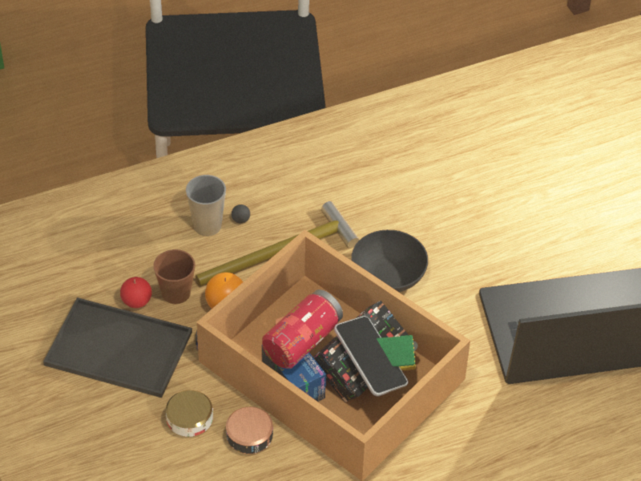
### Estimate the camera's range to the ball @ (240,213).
11.4 ft

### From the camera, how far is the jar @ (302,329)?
10.3 ft

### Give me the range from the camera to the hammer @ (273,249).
11.2 ft

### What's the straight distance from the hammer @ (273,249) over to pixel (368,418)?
1.4 ft

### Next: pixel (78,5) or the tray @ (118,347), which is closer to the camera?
the tray @ (118,347)

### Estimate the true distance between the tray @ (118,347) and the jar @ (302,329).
1.3 ft

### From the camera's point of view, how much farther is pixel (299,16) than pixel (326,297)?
4.4 ft

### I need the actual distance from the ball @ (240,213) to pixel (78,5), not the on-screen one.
6.4 ft

